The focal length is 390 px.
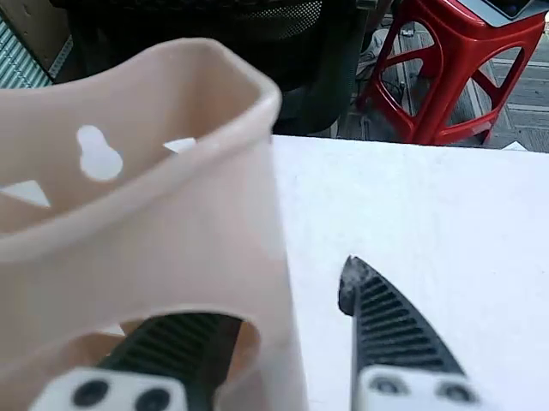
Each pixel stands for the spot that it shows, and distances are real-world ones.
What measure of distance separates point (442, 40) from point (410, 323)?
94.4 cm

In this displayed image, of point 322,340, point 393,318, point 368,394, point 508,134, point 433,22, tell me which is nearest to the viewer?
point 368,394

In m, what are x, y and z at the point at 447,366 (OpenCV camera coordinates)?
(0.037, 0.035, 0.082)

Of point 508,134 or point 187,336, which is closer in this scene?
point 187,336

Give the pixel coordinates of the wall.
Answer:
[171,214]

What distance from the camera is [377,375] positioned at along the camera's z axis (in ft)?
0.258

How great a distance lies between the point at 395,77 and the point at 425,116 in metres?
0.310

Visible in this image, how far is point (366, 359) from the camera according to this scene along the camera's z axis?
8.5 cm

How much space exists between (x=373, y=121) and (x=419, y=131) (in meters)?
0.226

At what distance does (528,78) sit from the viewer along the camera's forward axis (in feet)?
4.372

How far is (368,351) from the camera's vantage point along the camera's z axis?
0.288 ft

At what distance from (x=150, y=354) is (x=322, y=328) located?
13.8 cm

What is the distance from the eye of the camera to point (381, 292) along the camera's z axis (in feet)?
0.355

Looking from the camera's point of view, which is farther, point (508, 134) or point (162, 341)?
point (508, 134)

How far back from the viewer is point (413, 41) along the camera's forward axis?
131.6 cm

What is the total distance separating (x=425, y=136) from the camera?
97.9 cm

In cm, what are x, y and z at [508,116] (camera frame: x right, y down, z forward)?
(76.8, -27.2, 126.0)

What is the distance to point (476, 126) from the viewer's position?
102.9 centimetres
